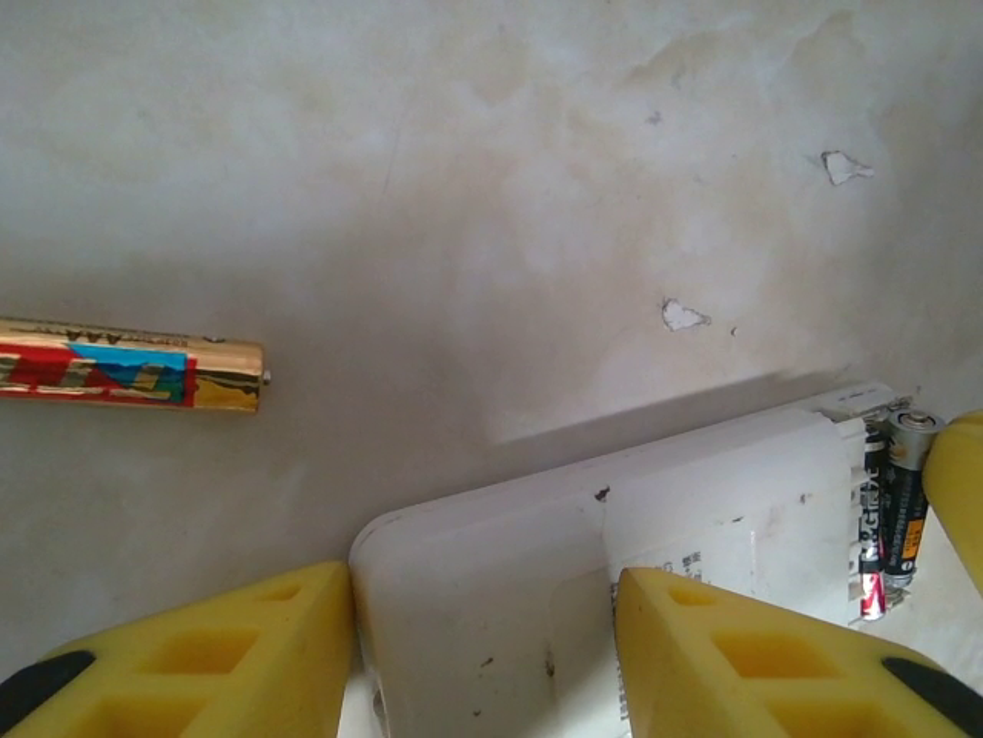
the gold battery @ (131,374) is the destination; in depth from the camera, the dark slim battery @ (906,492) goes closer
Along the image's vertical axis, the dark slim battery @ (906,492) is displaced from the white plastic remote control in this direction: up.
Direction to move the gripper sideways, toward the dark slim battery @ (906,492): right.
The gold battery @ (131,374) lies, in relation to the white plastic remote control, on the left side of it in the image.
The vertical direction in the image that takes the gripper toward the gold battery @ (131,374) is up.
